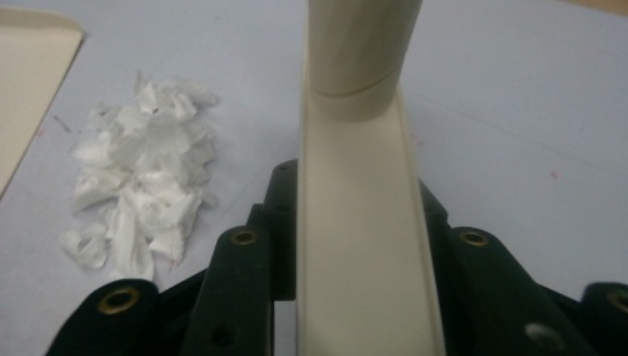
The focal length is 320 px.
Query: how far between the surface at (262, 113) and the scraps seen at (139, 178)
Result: 8.0 centimetres
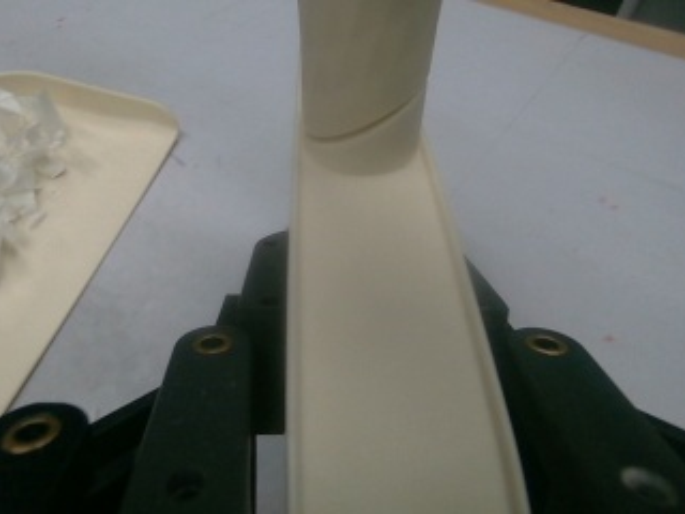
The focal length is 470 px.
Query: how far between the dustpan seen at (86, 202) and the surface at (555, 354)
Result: 21.5 centimetres
